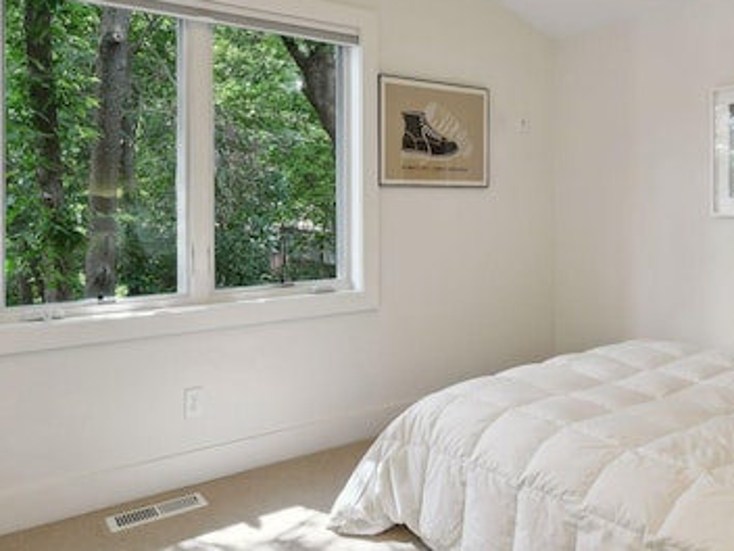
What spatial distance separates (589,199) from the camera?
398 cm

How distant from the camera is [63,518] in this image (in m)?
2.95

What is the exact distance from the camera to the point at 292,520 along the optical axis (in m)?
2.83

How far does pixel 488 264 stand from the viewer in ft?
13.1

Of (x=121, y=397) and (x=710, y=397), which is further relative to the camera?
(x=121, y=397)

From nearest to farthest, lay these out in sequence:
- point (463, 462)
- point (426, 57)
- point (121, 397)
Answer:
point (463, 462) → point (121, 397) → point (426, 57)

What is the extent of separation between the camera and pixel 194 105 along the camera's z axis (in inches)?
125

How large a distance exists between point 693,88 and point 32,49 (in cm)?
296

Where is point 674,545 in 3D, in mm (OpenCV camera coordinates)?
(728, 639, 1633)

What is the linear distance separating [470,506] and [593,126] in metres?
2.50

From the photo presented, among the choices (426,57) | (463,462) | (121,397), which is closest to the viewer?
(463,462)

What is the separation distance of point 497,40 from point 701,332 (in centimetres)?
197

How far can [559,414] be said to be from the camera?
2.26m

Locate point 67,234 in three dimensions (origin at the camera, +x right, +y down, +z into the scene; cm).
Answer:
(-116, -17, 301)

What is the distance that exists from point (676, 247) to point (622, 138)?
69cm

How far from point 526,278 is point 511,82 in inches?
46.0

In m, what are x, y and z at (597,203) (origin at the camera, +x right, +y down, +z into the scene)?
(1.34, -0.41, 3.93)

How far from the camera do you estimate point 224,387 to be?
3262 mm

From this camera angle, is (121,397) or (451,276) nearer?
(121,397)

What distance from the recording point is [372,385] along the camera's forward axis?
366cm

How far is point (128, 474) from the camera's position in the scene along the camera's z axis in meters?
3.08

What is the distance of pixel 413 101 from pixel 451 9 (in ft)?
1.92
